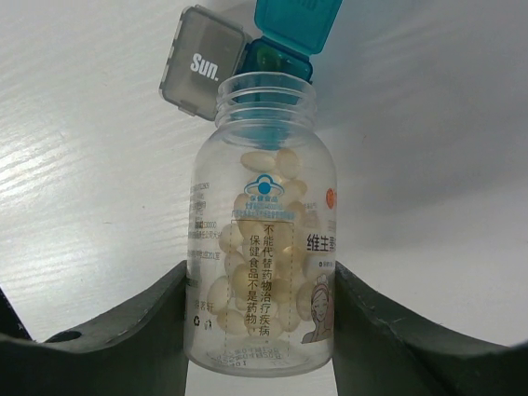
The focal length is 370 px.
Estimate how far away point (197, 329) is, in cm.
11.0
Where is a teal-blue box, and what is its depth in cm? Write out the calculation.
Location: (282, 58)
Endpoints: (259, 28), (323, 44)
Span in the image = √((323 − 259)² + (44 − 28)²) = 66 px
Actual span ≈ 2.6 cm
Distance from the camera = focal length × actual span / span in the image = 370 × 2.6 / 66 = 14.6 cm
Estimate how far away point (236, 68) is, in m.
0.149
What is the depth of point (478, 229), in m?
0.177
